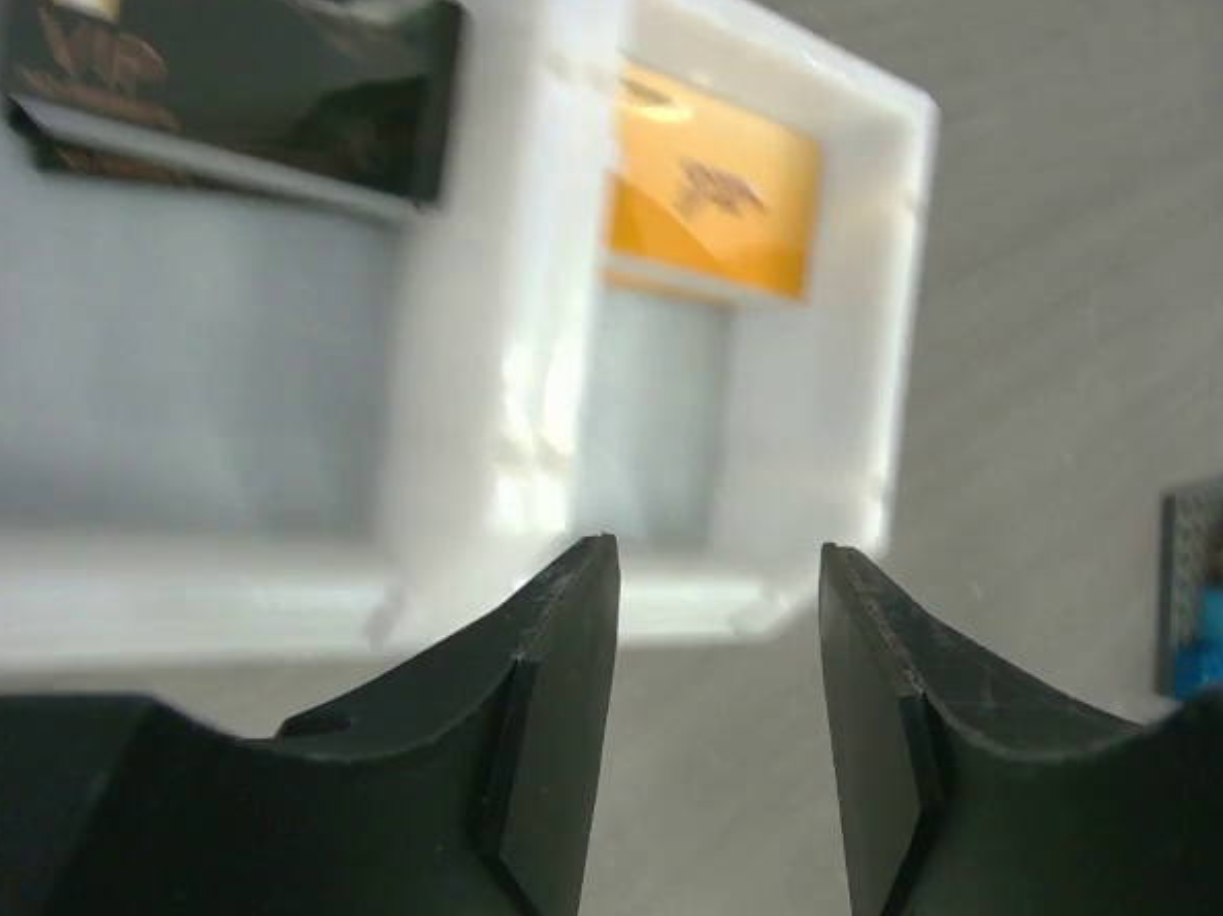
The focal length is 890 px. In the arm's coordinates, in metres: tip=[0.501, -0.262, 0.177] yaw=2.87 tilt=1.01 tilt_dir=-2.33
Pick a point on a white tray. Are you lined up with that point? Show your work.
White tray: at (496, 355)
Where the gripper would land if lowered straight down: (532, 513)
Gap right in the image ~ -0.009 m
Gap up in the image ~ 0.035 m
Image right, in the arm's axes = (cos(yaw), sin(yaw)) = (cos(2.87), sin(2.87)) = (-0.963, 0.268)
Image up, in the arm's axes = (-sin(yaw), cos(yaw)) = (-0.268, -0.963)
Move = gap right * image right + gap up * image up = -0.009 * (-0.963, 0.268) + 0.035 * (-0.268, -0.963) = (-0.001, -0.036) m
Goal = tip + move = (0.501, -0.262) + (-0.001, -0.036) = (0.500, -0.298) m
Length of the move = sqrt((-0.001)**2 + (-0.036)**2) = 0.036 m
Lined up (within 0.02 m)? 0.036 >= 0.02, so no
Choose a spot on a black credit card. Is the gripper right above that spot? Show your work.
Black credit card: at (227, 69)
Where the gripper would land if lowered straight down: (532, 513)
Gap right in the image ~ -0.056 m
Gap up in the image ~ 0.098 m
Image right, in the arm's axes = (cos(yaw), sin(yaw)) = (cos(2.87), sin(2.87)) = (-0.963, 0.268)
Image up, in the arm's axes = (-sin(yaw), cos(yaw)) = (-0.268, -0.963)
Move = gap right * image right + gap up * image up = -0.056 * (-0.963, 0.268) + 0.098 * (-0.268, -0.963) = (0.028, -0.109) m
Goal = tip + move = (0.501, -0.262) + (0.028, -0.109) = (0.529, -0.371) m
Length of the move = sqrt(0.028**2 + (-0.109)**2) = 0.113 m
Lined up (within 0.02 m)? 0.113 >= 0.02, so no
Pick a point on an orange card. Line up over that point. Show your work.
Orange card: at (712, 180)
Where the gripper would land if lowered straight down: (532, 513)
Gap right in the image ~ 0.072 m
Gap up in the image ~ 0.094 m
Image right, in the arm's axes = (cos(yaw), sin(yaw)) = (cos(2.87), sin(2.87)) = (-0.963, 0.268)
Image up, in the arm's axes = (-sin(yaw), cos(yaw)) = (-0.268, -0.963)
Move = gap right * image right + gap up * image up = 0.072 * (-0.963, 0.268) + 0.094 * (-0.268, -0.963) = (-0.095, -0.071) m
Goal = tip + move = (0.501, -0.262) + (-0.095, -0.071) = (0.406, -0.333) m
Length of the move = sqrt((-0.095)**2 + (-0.071)**2) = 0.119 m
Lined up already (within 0.02 m)? 0.119 >= 0.02, so no
